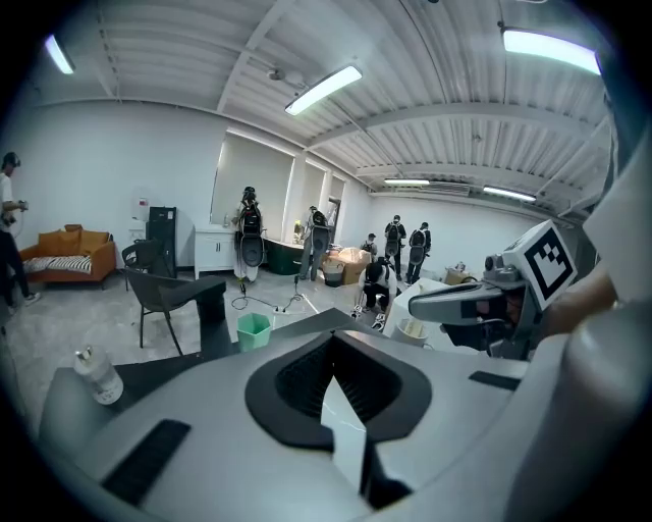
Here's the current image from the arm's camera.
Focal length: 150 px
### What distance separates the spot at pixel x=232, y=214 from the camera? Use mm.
About 2542 millimetres

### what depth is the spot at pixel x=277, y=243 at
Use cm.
About 273.5 centimetres

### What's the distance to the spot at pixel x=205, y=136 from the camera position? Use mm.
About 1713 millimetres

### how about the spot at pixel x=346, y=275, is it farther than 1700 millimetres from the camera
Yes

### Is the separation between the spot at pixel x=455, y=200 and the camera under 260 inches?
Yes

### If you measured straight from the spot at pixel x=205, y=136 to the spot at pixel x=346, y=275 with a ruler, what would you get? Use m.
About 3.578 metres

